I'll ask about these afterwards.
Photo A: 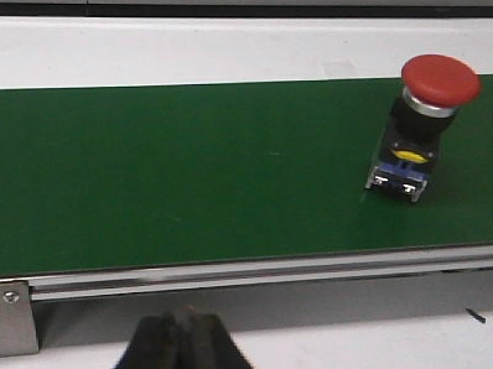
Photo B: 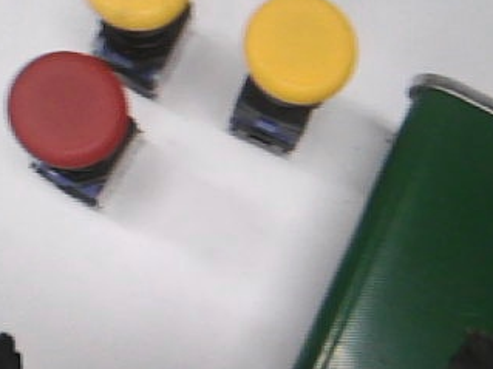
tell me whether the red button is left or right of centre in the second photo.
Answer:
Left
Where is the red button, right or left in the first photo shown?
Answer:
Right
